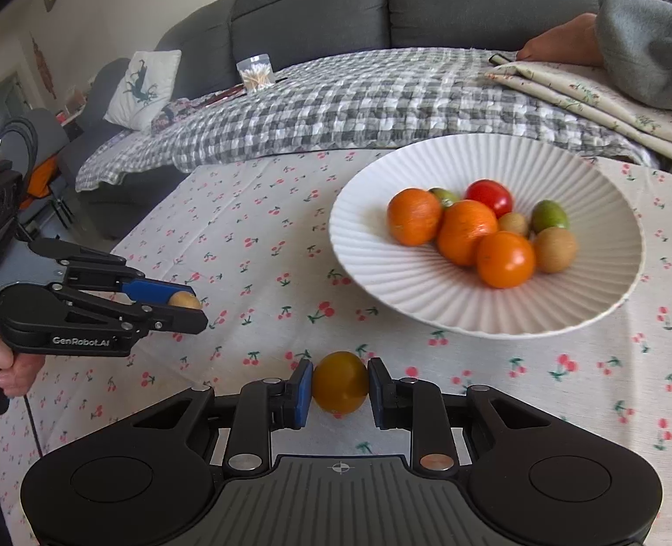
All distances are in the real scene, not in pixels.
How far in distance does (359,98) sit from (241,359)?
351 millimetres

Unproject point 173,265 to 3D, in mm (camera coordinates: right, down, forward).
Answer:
(-177, -9, 327)

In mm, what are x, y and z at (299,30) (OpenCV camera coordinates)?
(-113, -743, 794)

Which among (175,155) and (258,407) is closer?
(258,407)

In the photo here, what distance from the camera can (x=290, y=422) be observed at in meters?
0.09

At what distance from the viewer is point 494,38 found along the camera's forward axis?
0.55m

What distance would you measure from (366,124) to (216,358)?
1.024ft

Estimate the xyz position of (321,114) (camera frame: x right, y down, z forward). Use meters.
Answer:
(-0.020, -0.215, 0.406)

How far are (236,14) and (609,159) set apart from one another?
4.123ft

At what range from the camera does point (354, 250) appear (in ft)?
0.66

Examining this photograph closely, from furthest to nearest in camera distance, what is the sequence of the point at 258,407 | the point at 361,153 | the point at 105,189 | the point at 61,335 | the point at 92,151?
the point at 92,151
the point at 105,189
the point at 361,153
the point at 61,335
the point at 258,407

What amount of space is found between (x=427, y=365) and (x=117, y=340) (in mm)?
175

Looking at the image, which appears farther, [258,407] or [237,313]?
[237,313]

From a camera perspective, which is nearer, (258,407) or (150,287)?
(258,407)

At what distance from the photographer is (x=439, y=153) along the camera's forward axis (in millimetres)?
267

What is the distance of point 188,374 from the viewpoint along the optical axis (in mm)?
214

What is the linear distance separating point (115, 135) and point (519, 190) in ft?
5.26

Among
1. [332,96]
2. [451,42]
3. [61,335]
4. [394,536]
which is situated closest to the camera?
[394,536]

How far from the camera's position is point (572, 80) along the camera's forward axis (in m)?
0.26

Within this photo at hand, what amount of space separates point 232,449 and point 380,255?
16.0 centimetres

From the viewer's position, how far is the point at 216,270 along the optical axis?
298 millimetres

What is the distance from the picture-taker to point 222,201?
397 millimetres

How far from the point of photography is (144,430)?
0.198 feet
